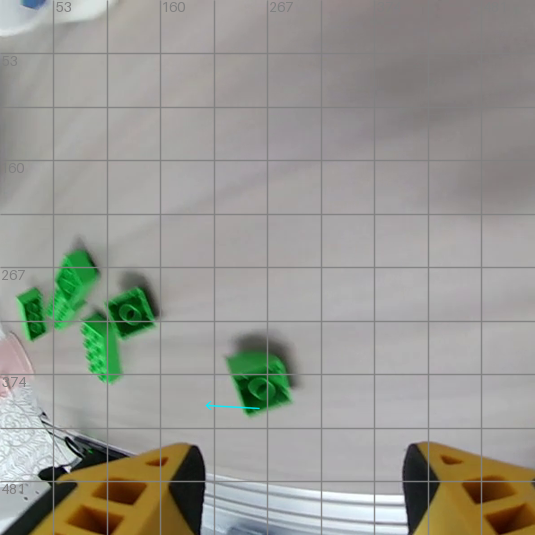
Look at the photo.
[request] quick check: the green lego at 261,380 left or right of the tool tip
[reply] Left.
